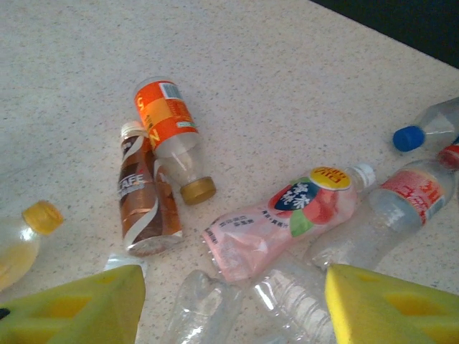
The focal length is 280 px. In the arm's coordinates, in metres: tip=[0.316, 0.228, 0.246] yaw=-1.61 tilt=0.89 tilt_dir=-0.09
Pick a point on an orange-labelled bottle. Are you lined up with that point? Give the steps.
Orange-labelled bottle: at (166, 118)
Where the gripper would land, going straight down: (223, 295)
Offset right in the picture ~ -0.065 m
Offset up in the picture ~ 0.187 m
Picture right, in the arm's axes = (cos(yaw), sin(yaw)) = (cos(-1.61), sin(-1.61)) = (-0.039, -0.999)
Picture up, in the arm's axes = (-sin(yaw), cos(yaw)) = (0.999, -0.039)
Move = offset right * picture right + offset up * picture up = -0.065 * (-0.039, -0.999) + 0.187 * (0.999, -0.039) = (0.189, 0.058) m
Goal = tip + move = (0.316, 0.228) + (0.189, 0.058) = (0.505, 0.286) m
Distance to move = sqrt(0.189**2 + 0.058**2) = 0.198 m
Lined up (within 0.02 m)? 0.198 >= 0.02, so no
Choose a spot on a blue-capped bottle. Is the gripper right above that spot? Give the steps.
Blue-capped bottle: at (423, 129)
Where the gripper would land, going straight down: (223, 295)
Offset right in the picture ~ 0.256 m
Offset up in the picture ~ 0.193 m
Picture right, in the arm's axes = (cos(yaw), sin(yaw)) = (cos(-1.61), sin(-1.61)) = (-0.039, -0.999)
Picture up, in the arm's axes = (-sin(yaw), cos(yaw)) = (0.999, -0.039)
Move = offset right * picture right + offset up * picture up = 0.256 * (-0.039, -0.999) + 0.193 * (0.999, -0.039) = (0.183, -0.263) m
Goal = tip + move = (0.316, 0.228) + (0.183, -0.263) = (0.499, -0.035) m
Distance to move = sqrt(0.183**2 + (-0.263)**2) = 0.320 m
Lined up (within 0.02 m)? 0.320 >= 0.02, so no
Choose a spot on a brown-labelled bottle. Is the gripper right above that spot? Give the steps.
Brown-labelled bottle: at (143, 190)
Where the gripper would land, going straight down: (223, 295)
Offset right in the picture ~ -0.082 m
Offset up in the picture ~ 0.100 m
Picture right, in the arm's axes = (cos(yaw), sin(yaw)) = (cos(-1.61), sin(-1.61)) = (-0.039, -0.999)
Picture up, in the arm's axes = (-sin(yaw), cos(yaw)) = (0.999, -0.039)
Move = offset right * picture right + offset up * picture up = -0.082 * (-0.039, -0.999) + 0.100 * (0.999, -0.039) = (0.103, 0.078) m
Goal = tip + move = (0.316, 0.228) + (0.103, 0.078) = (0.419, 0.306) m
Distance to move = sqrt(0.103**2 + 0.078**2) = 0.129 m
Lined up (within 0.02 m)? 0.129 >= 0.02, so no
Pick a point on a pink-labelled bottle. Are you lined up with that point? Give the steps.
Pink-labelled bottle: at (287, 215)
Where the gripper would land, going straight down: (223, 295)
Offset right in the picture ~ 0.063 m
Offset up in the picture ~ 0.074 m
Picture right, in the arm's axes = (cos(yaw), sin(yaw)) = (cos(-1.61), sin(-1.61)) = (-0.039, -0.999)
Picture up, in the arm's axes = (-sin(yaw), cos(yaw)) = (0.999, -0.039)
Move = offset right * picture right + offset up * picture up = 0.063 * (-0.039, -0.999) + 0.074 * (0.999, -0.039) = (0.071, -0.066) m
Goal = tip + move = (0.316, 0.228) + (0.071, -0.066) = (0.387, 0.162) m
Distance to move = sqrt(0.071**2 + (-0.066)**2) = 0.097 m
Lined up (within 0.02 m)? 0.097 >= 0.02, so no
